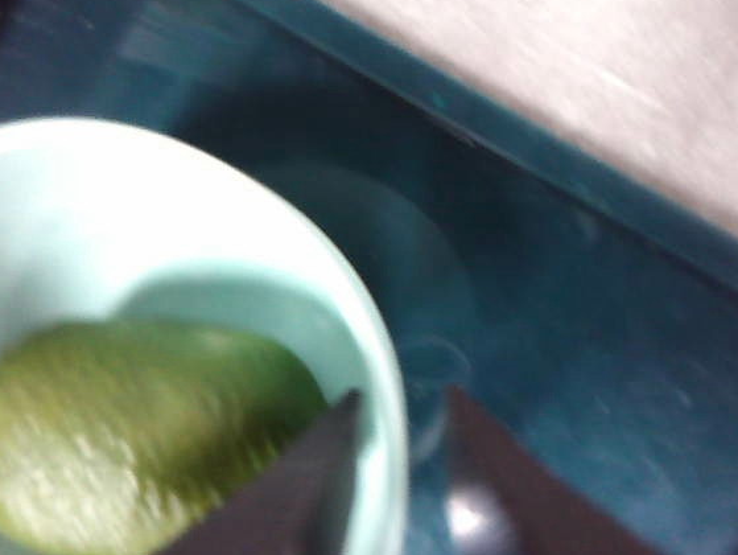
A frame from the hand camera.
Input: Compare the depth of point (132, 350) and point (149, 44). Which is farther?
Output: point (149, 44)
Input: Point (725, 486): more than 0.054 m from the lens or not?
Output: yep
Input: Which one's further back, point (304, 111) or point (25, 243)?
Output: point (304, 111)
Input: What's the camera's distance to point (234, 94)? Roughly is fine.
Output: 0.16 m
Input: Work out how far point (371, 542) is from the camera's viewpoint. Roughly is fine.
Output: 0.11 m
Input: What's the as-the-crow-flies distance from point (234, 94) to point (725, 486)? Roughly is fine.
Output: 0.15 m
Input: Judging from the image, how far is point (132, 350) from point (304, 111)? Roughly is fine.
Output: 0.07 m
